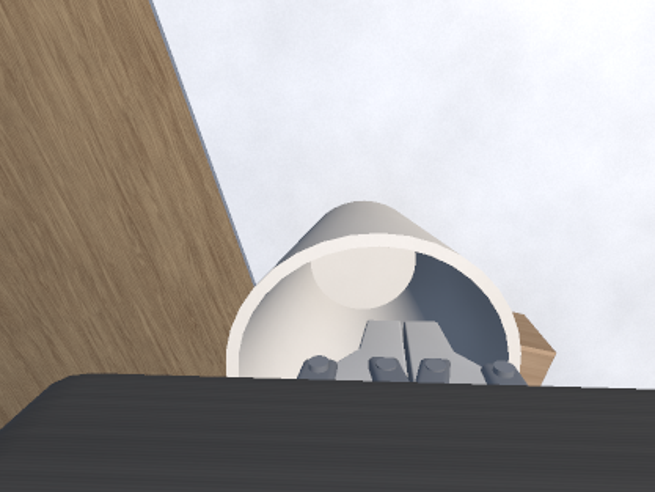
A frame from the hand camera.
Q: I'd like to know the distance between the cup at (365, 293) and the spot at pixel (410, 44). Reply in plain English.
A: Going straight from the cup at (365, 293) to the spot at pixel (410, 44) covers 3.9 inches.
Q: Of the spot at pixel (418, 209) and the spot at pixel (109, 10), is the latter farther from the camera?
A: yep
Q: Tell me the distance between the spot at pixel (418, 209) and the spot at pixel (181, 68). Reply in plain English.
A: A straight line from the spot at pixel (418, 209) to the spot at pixel (181, 68) would be 4.1 inches long.
Q: Find the real distance, not the image one, between the spot at pixel (49, 55) and the spot at pixel (307, 16). Reply in plain English.
A: Going straight from the spot at pixel (49, 55) to the spot at pixel (307, 16) covers 37.1 inches.
Q: What's the z-distance of the cup at (365, 293) from the camera? Reply in plain English.
A: The cup at (365, 293) lies at roughly 7.2 inches from the camera.
Q: Who's closer to the camera, the spot at pixel (307, 16) or the spot at pixel (49, 55)? Reply in plain English.
A: Looking at the spot at pixel (307, 16) and the spot at pixel (49, 55), what sits nearer the lens is the spot at pixel (307, 16).
Q: Say which is more distant from the camera: the spot at pixel (366, 280) or the spot at pixel (410, 44). Reply in plain English.
A: For the spot at pixel (366, 280) versus the spot at pixel (410, 44), the deeper object is the spot at pixel (366, 280).
Q: I'd like the distance from the camera to the spot at pixel (181, 68). Reply in plain English.
A: The z-distance from the camera to the spot at pixel (181, 68) is 6.4 inches.
